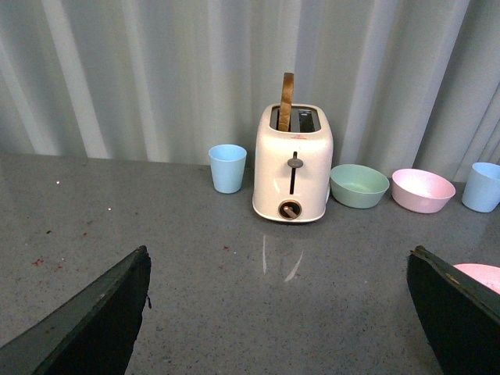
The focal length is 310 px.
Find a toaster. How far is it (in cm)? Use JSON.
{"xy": [292, 158], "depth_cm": 49.1}
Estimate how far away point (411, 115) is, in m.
0.64
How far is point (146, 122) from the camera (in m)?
0.72
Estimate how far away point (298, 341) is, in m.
0.38
